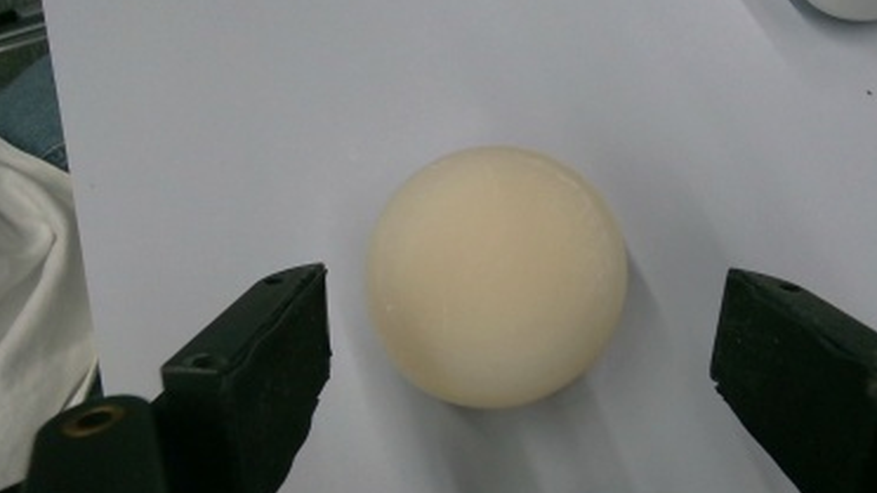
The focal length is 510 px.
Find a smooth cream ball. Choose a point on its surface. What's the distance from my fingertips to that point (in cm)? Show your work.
Where the fingertips would meet: pixel (511, 284), depth ≈ 11.2 cm
Smooth cream ball: pixel (498, 260), depth ≈ 11.7 cm
Forward = object depth - fingertip depth = 11.7 - 11.2 = 0.5 cm
Right of the fingertips ≈ -0.2 cm
Down from the fingertips ≈ -0.5 cm
Straight-line distance = √(forward² + right² + down²) = √(0.5² + (-0.2)² + (-0.5)²) = 0.7 cm
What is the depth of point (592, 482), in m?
0.136
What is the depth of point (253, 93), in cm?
18.3
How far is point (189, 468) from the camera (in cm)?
6.4
